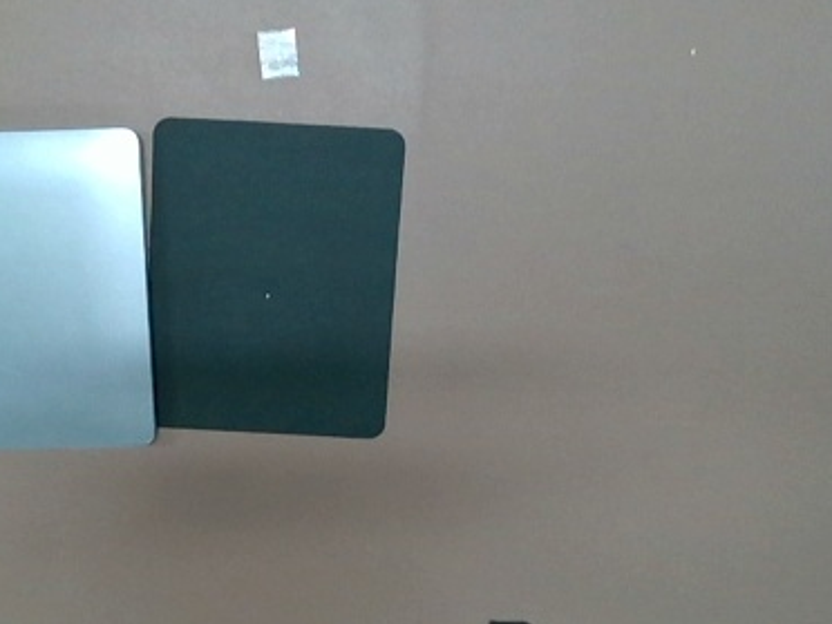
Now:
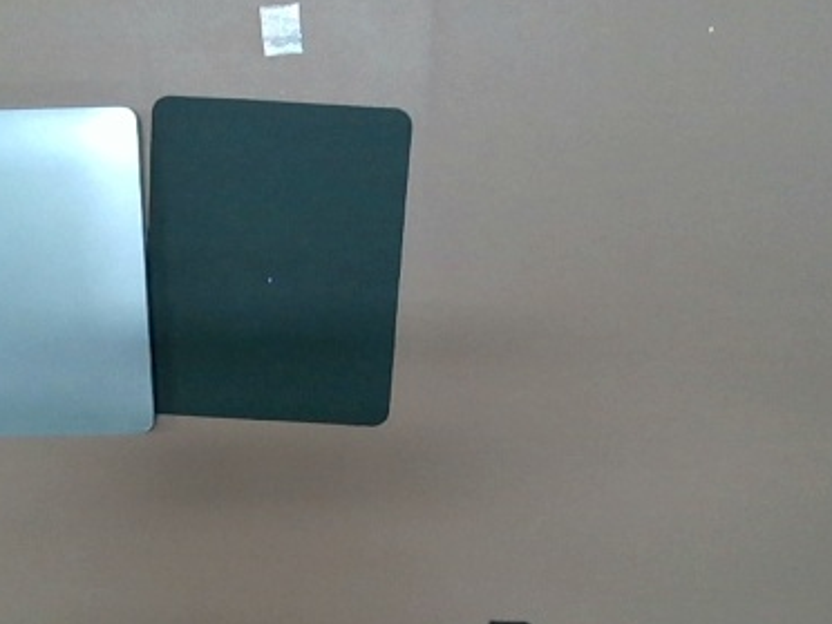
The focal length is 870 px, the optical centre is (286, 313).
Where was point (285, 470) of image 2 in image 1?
[283, 482]
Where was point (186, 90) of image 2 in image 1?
[186, 112]
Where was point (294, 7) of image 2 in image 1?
[290, 32]
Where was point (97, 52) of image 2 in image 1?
[100, 76]
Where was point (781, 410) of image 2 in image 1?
[769, 421]
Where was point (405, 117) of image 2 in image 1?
[399, 137]
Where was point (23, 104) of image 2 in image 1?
[28, 126]
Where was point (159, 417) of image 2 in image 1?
[161, 430]
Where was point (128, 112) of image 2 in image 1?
[130, 134]
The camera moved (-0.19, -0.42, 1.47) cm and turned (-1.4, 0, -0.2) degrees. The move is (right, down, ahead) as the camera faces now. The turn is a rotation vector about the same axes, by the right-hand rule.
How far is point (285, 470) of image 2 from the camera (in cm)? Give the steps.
Same point in image 1: (283, 482)
Lens distortion: small
Without the rotation = (283, 482) rotated by (1.4, 0, 0.2) degrees = (282, 460)
Disparity in y = 460 − 470 = -10 px
Pixels from centre = 460 − 313 = 147 px
Depth = (focal length × move down − pixels from centre × move ahead) / disparity = (870 × (-0.42) − 147 × 1.47) / (-10) = (-365.4 − 216.09) / (-10) = -581.49 / (-10) = 58.1 cm
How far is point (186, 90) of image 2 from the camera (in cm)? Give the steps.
Same point in image 1: (186, 112)
Lens distortion: small
Without the rotation = (186, 112) rotated by (1.4, 0, 0.2) degrees = (186, 89)
Disparity in y = 89 − 90 = -1 px, too small to triangulate
Depth by eye ≈ 54.2 cm
